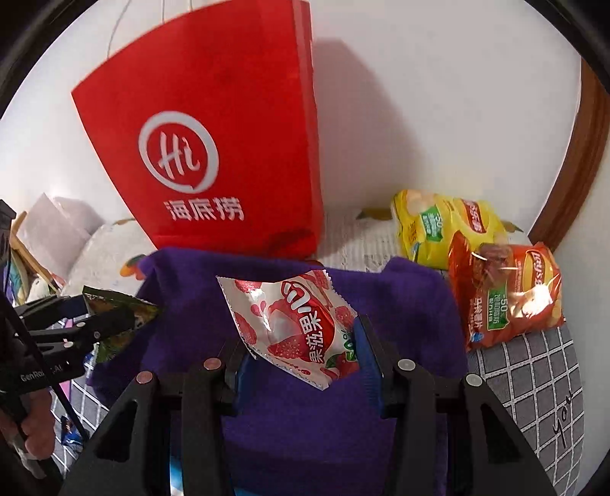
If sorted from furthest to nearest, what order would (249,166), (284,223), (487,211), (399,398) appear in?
(487,211) → (284,223) → (249,166) → (399,398)

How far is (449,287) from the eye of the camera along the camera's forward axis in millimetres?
194

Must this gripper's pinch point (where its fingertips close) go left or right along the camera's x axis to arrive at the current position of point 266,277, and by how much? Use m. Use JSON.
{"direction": "left", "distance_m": 0.046}

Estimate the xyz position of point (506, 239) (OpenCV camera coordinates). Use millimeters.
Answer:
(267, -27, 234)

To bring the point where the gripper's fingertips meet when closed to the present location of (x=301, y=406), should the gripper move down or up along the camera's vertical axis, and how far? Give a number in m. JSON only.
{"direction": "down", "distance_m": 0.089}

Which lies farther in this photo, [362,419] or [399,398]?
[362,419]

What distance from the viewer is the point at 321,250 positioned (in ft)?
0.960

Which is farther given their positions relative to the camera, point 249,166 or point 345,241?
point 345,241

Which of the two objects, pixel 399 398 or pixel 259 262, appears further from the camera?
pixel 259 262

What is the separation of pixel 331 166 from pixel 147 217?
0.814 feet

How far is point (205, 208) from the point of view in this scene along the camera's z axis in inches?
8.34

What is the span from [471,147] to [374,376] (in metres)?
0.338

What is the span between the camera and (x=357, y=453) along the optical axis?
5.53 inches

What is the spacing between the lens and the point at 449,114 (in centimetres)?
22.0

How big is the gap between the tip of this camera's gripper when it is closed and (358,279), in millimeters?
105

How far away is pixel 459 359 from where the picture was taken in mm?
154

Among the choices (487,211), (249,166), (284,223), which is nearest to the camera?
(249,166)

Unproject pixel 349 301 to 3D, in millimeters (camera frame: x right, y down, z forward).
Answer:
(39, 41, 228)

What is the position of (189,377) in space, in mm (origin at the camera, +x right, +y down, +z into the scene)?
(-41, 40, 64)

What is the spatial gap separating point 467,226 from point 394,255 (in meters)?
0.102

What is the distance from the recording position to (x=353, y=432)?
0.154m

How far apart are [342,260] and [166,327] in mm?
226

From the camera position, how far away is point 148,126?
0.451 feet

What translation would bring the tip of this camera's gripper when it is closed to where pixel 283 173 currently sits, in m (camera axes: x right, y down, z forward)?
(-0.023, -0.106, 0.050)

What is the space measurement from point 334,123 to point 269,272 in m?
0.197

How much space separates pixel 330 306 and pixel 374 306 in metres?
0.121

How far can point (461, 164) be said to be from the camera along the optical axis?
10.71 inches
